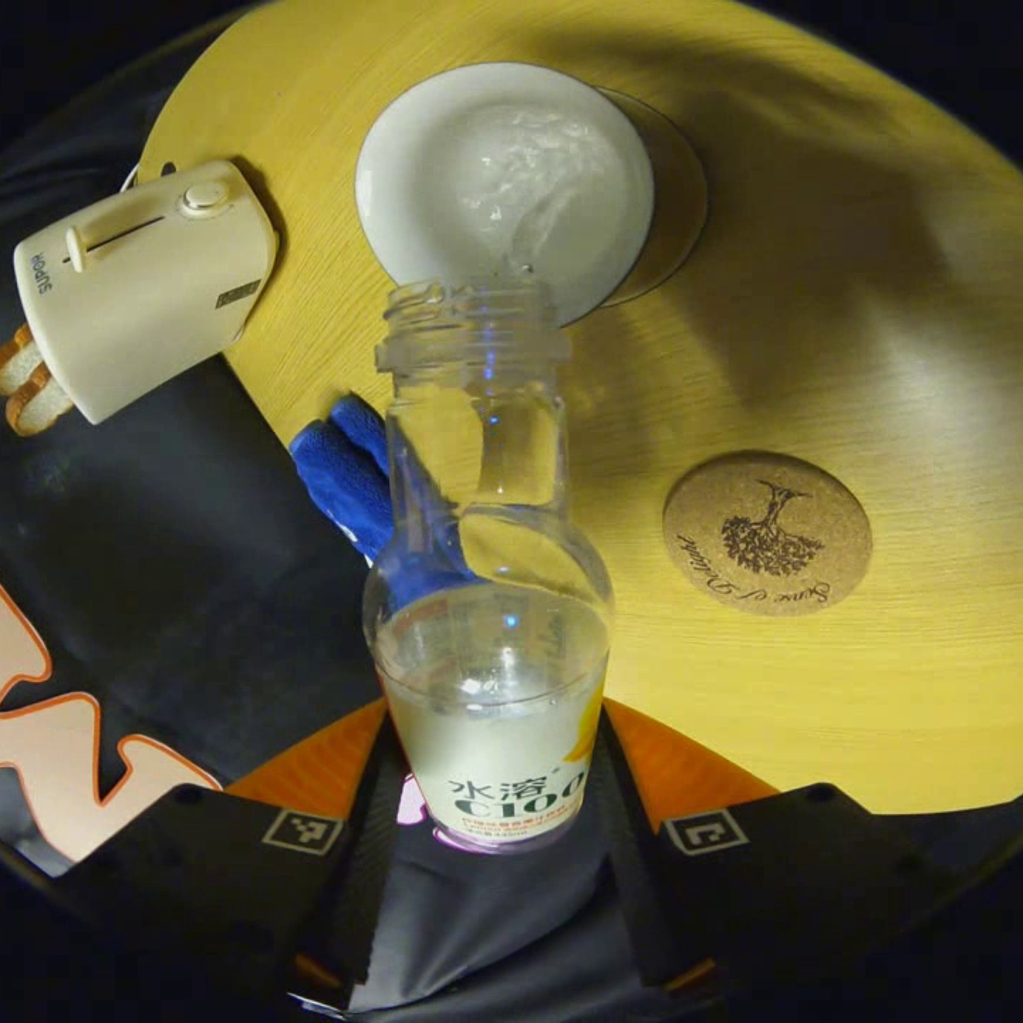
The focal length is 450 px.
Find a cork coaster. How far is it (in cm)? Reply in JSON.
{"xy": [769, 542], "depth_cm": 16.9}
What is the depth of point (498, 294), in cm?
7.9
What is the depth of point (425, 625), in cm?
9.1
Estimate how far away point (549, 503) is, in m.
0.092
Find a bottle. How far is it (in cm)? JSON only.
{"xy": [485, 598], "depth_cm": 9.0}
